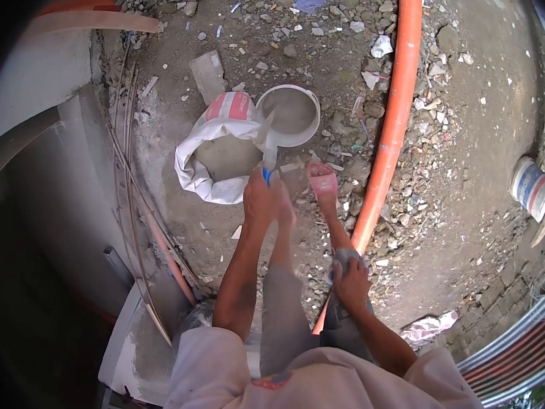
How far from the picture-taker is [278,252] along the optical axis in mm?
716

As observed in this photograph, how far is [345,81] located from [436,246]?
1.126 metres

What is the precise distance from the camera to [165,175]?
2.739ft

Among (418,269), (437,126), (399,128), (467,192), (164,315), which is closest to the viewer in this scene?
(399,128)

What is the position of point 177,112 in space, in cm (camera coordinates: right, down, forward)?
(-37.4, -35.3, 69.6)

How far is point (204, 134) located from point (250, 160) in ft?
0.935

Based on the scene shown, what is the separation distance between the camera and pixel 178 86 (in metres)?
0.643

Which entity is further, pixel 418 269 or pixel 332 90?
pixel 418 269

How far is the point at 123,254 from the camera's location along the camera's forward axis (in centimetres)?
89.3

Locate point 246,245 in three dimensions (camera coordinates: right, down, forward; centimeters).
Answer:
(-4.8, 7.6, 38.3)

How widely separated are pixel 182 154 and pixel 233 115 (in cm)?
18.5

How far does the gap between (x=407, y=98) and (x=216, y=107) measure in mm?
610

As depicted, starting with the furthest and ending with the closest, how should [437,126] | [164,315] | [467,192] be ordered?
1. [164,315]
2. [467,192]
3. [437,126]

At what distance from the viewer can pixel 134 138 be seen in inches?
29.30

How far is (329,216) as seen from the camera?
762mm

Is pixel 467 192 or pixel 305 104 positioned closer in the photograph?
pixel 305 104

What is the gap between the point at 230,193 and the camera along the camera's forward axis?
662 millimetres

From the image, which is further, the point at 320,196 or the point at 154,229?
the point at 154,229

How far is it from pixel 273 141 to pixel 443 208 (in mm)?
977

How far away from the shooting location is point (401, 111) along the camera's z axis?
54.7cm

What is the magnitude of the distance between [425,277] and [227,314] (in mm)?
1555

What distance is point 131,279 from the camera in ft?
3.189

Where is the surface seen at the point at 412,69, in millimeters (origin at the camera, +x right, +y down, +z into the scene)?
(429, -436, 449)
